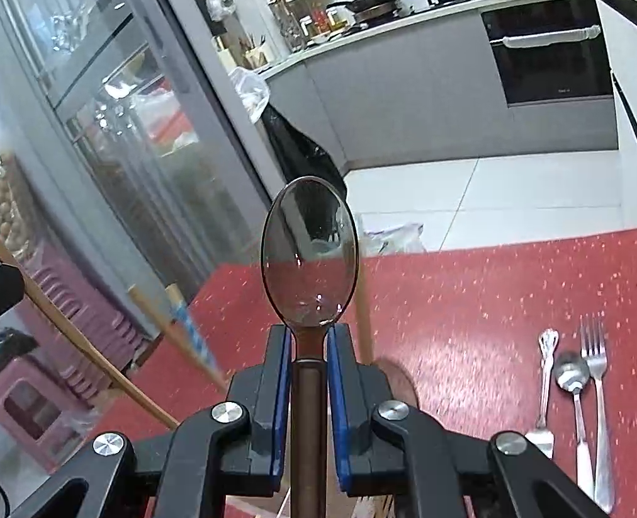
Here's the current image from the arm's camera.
By how much does the camera's distance to the spoon located at (578, 409) exceed its distance to the dark handle located at (309, 461)? No need to be exact.
Answer:
17cm
From the spoon located at (578, 409), how far is the dark handle located at (309, 461)? No need to be exact.
Answer:
30cm
Tell me the distance from the viewpoint to point (607, 411). No need to be exact.
Answer:
25cm
Is point (17, 379) at less than 220cm from the camera? Write 1 for yes and 0 for no.
Answer:
1
Estimate the distance that separates point (11, 244) and point (17, 379). No need to be exact.
Answer:
55cm
hey which is further back, point (11, 244) or point (620, 86)
Answer:
Point (11, 244)
